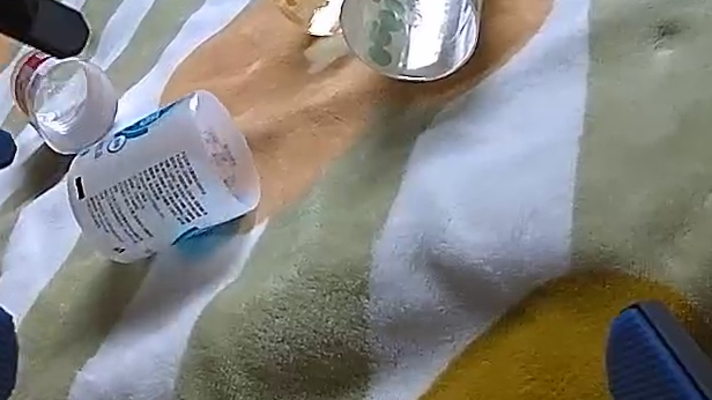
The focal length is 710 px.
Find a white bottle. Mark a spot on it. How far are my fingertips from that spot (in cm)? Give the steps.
Where the fingertips would meet: pixel (312, 303), depth ≈ 12.9 cm
White bottle: pixel (173, 175), depth ≈ 30.6 cm
Forward = object depth - fingertip depth = 30.6 - 12.9 = 17.7 cm
Right of the fingertips ≈ -5.9 cm
Down from the fingertips ≈ -0.7 cm
Distance = sqrt(forward^2 + right^2 + down^2) = sqrt(17.7^2 + (-5.9)^2 + (-0.7)^2) = 18.7 cm
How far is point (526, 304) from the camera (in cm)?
20.3
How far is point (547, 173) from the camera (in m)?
0.229
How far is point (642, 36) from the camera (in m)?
0.260
